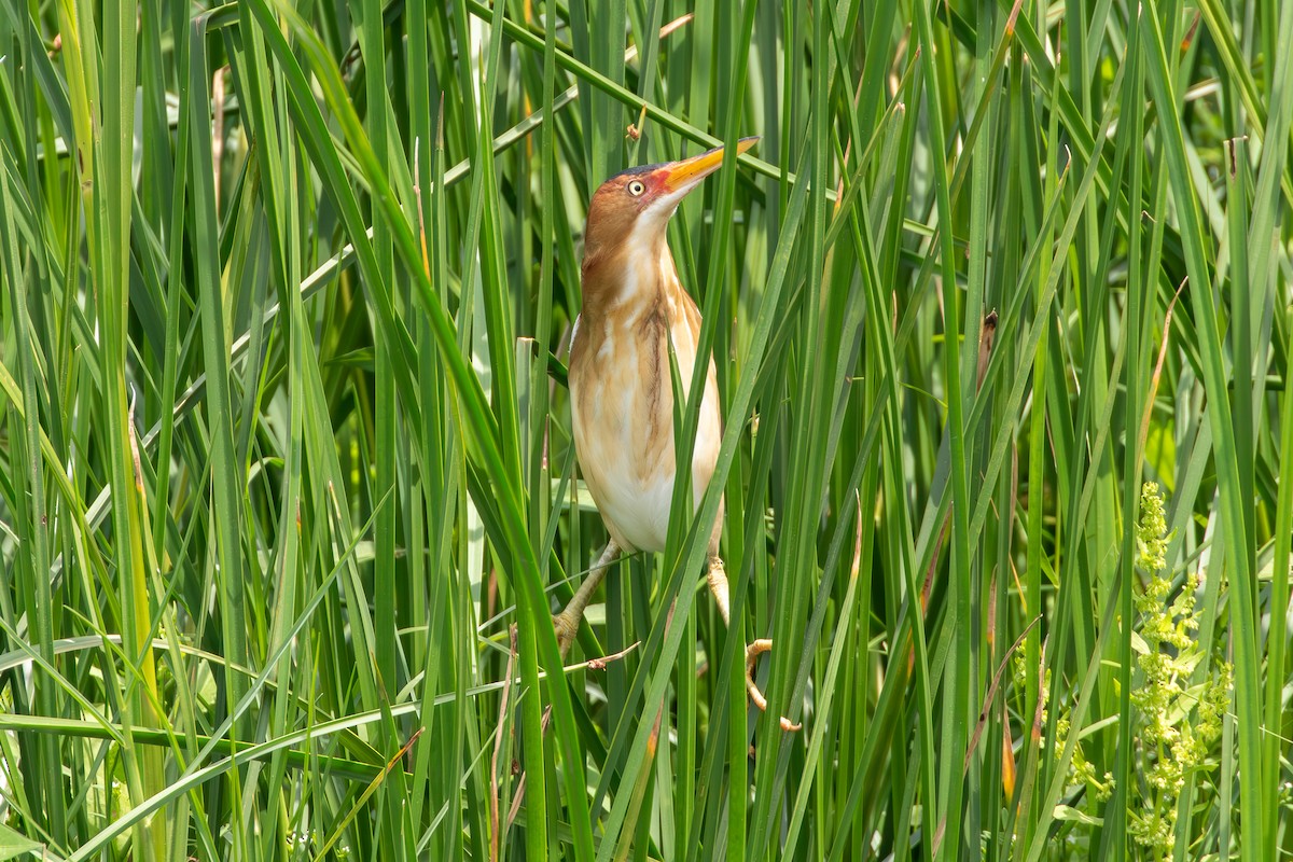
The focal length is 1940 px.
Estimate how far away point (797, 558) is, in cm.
66.8
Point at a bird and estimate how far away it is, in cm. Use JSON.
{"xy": [641, 380], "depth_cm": 88.1}
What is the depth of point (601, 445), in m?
0.89
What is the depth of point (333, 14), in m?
0.90
